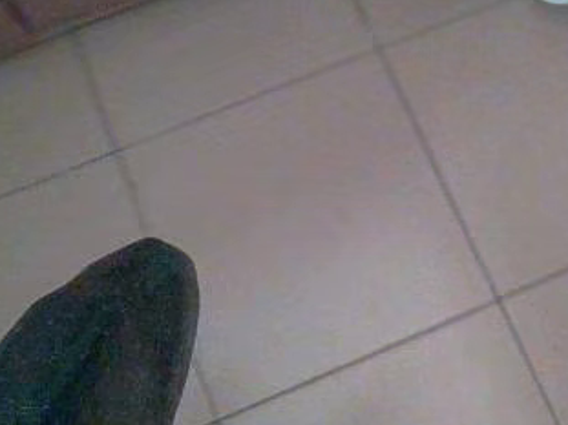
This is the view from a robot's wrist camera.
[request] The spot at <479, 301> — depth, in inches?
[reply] 28.5 inches
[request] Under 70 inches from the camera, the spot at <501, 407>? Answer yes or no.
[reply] yes
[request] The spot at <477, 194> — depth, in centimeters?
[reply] 75.8 centimeters
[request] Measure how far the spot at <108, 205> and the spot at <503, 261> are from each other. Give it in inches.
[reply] 16.3 inches
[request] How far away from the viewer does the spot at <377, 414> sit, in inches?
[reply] 27.7 inches
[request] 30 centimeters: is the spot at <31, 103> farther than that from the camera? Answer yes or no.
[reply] yes
